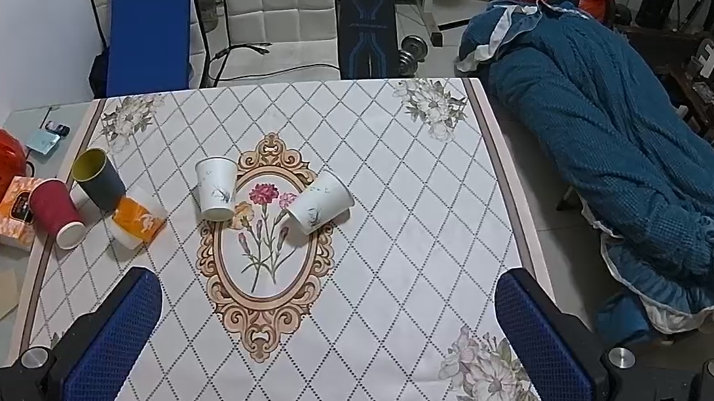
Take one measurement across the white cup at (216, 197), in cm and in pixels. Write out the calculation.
Actual size ≈ 10.2 cm
Endpoints: (216, 157), (216, 222)
Size in the image = 222 - 157 = 65 px
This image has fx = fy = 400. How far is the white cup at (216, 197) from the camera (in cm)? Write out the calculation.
Distance = focal length * actual size / size in the image = 400 * 10.2 / 65 = 62.8 cm
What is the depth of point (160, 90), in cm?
119.9
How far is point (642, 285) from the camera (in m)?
0.85
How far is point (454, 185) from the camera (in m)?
0.66
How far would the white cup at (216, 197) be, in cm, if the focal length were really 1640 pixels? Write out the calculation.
Distance = focal length * actual size / size in the image = 1640 * 10.2 / 65 = 257.4 cm
